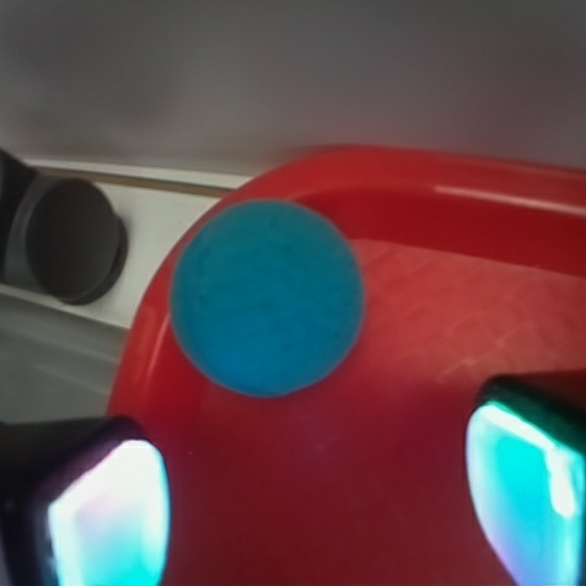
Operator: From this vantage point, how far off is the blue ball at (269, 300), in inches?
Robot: 3.3
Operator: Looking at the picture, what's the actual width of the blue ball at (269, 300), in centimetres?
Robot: 4.2
